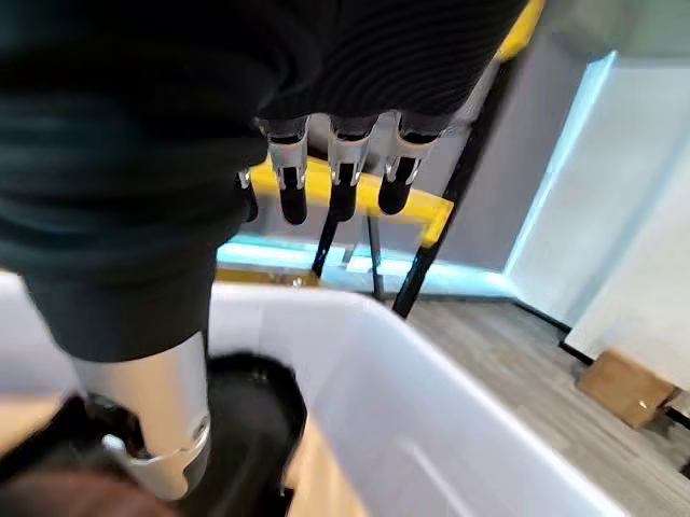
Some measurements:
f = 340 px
**Work out how far the point at (471, 409) is from the camera's viewpoint. (in centimetres)**
29.9 cm

**I want the depth gap: how far behind the point at (449, 403) is the point at (515, 378)? (in centimetres)**
97.5 cm

**Checking: how far is the point at (439, 375) from my camera right now? (in centimetres)**
33.1 cm

**Tell me how far into the scene the point at (386, 93) sits, measured from the camera. (in centimetres)**
7.8 cm

**Tell me the distance between the point at (471, 409) and the point at (218, 375). (in centimetres)**
22.2 cm

**The point at (386, 93) is how far from the point at (439, 375)? (in centimetres)**
30.4 cm

**please estimate depth for the point at (218, 375)
(in centimetres)**
29.5 cm

**How far is the point at (262, 359) from where the picture was taken? (in centimetres)**
32.9 cm

